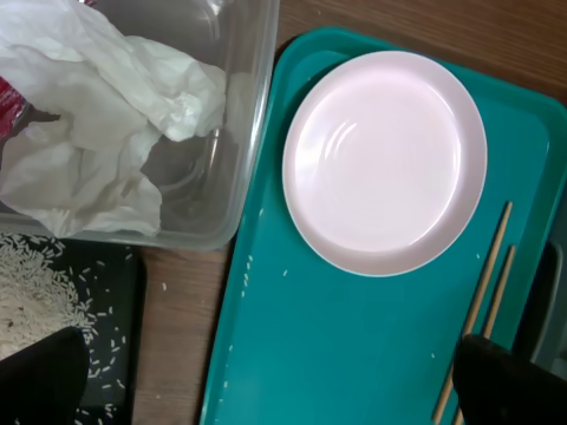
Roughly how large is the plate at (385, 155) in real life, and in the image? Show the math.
Real span: about 18.6 cm
Opposite edges: (384, 52), (384, 275)
Span in pixels = 275 - 52 = 223 px
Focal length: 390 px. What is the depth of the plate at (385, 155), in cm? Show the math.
Distance = focal length * real span / span in pixels = 390 * 18.6 / 223 = 32.5 cm
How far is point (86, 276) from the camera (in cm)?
29.9
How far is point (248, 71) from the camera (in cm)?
21.7
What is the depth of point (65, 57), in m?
0.23
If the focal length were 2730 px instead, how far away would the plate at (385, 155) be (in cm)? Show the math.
Distance = focal length * real span / span in pixels = 2730 * 18.6 / 223 = 227.7 cm
